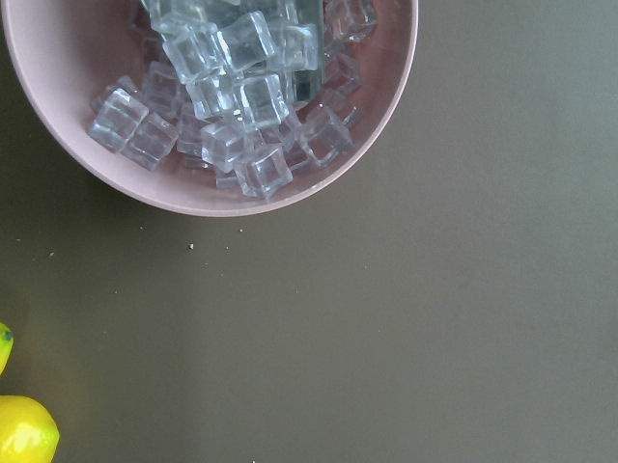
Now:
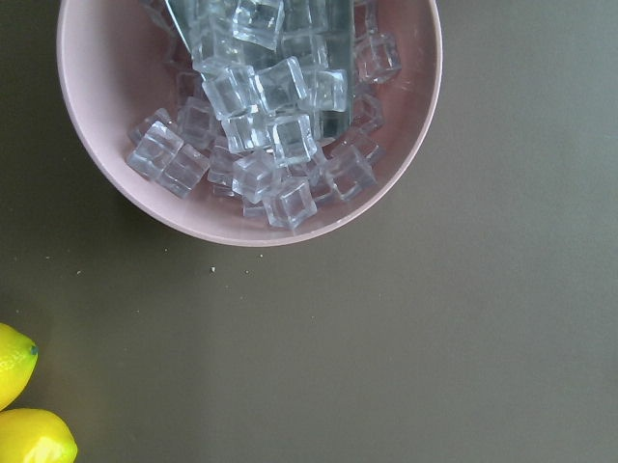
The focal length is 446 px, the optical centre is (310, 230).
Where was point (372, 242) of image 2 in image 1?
[355, 212]
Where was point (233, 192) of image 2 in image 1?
[205, 163]
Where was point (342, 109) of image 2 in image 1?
[313, 67]
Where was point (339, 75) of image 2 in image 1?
[308, 30]
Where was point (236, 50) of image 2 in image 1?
[198, 8]
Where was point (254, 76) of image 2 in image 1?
[216, 34]
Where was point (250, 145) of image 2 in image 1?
[217, 109]
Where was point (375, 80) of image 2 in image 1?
[350, 38]
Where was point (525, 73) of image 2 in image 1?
[511, 29]
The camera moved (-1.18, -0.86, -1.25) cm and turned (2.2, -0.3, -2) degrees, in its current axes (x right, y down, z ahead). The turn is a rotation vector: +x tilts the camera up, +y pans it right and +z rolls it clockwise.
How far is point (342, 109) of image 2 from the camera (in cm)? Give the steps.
Same point in image 1: (313, 67)
Lens distortion: small
Corrected for the turn = (313, 67) rotated by (-2.2, 0.3, 2) degrees = (321, 86)
Parallax in y = 86 - 109 = -23 px
Pixels from centre = 86 - 230 = -144 px
Depth = (focal length · move down - pixels from centre · move ahead) / parallax = (446 · (-0.86) - (-144) · (-1.25)) / (-23) = (-383.56 - 180) / (-23) = -563.56 / (-23) = 24.5 cm
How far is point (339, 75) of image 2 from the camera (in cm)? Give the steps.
Same point in image 1: (308, 30)
Lens distortion: small
Corrected for the turn = (308, 30) rotated by (-2.2, 0.3, 2) degrees = (317, 50)
Parallax in y = 50 - 75 = -25 px
Pixels from centre = 50 - 230 = -180 px
Depth = (focal length · move down - pixels from centre · move ahead) / parallax = (446 · (-0.86) - (-180) · (-1.25)) / (-25) = (-383.56 - 225) / (-25) = -608.56 / (-25) = 24.3 cm
